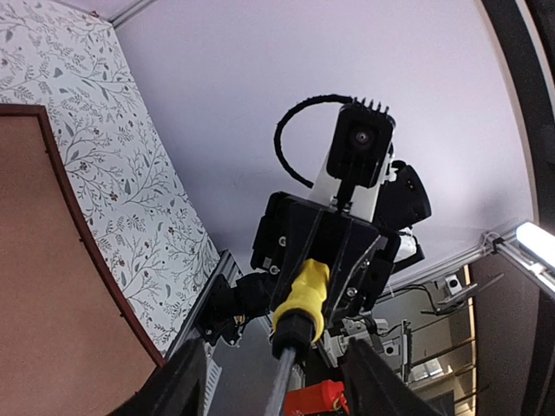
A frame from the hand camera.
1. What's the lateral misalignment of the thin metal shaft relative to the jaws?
0.2 cm to the right
